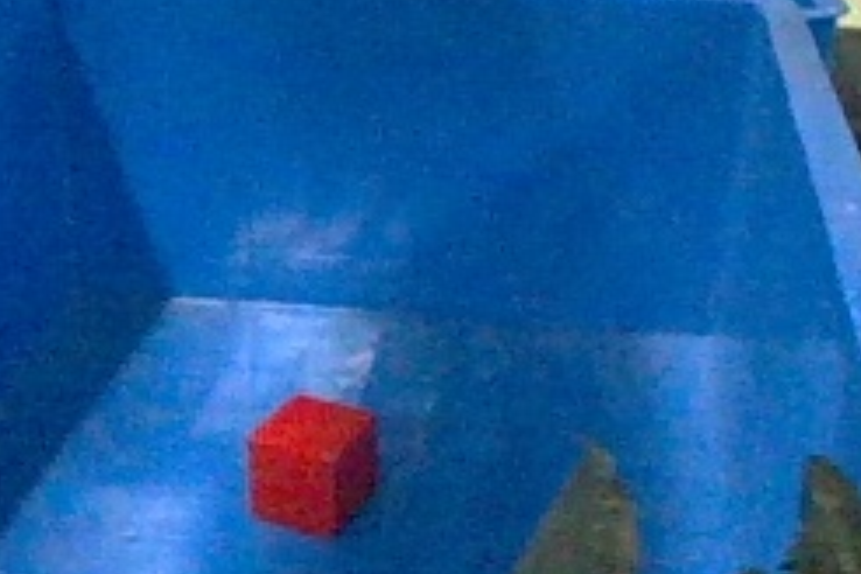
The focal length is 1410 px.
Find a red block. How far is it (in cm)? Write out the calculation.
Location: (313, 456)
Edge pixels: (313, 400), (313, 533)
Apparent size = 533 - 400 = 133 px
True size: about 4.9 cm
Distance = focal length * true size / apparent size = 1410 * 4.9 / 133 = 51.9 cm
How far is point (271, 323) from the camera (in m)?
0.664
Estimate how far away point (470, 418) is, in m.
0.605
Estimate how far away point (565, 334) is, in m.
0.669
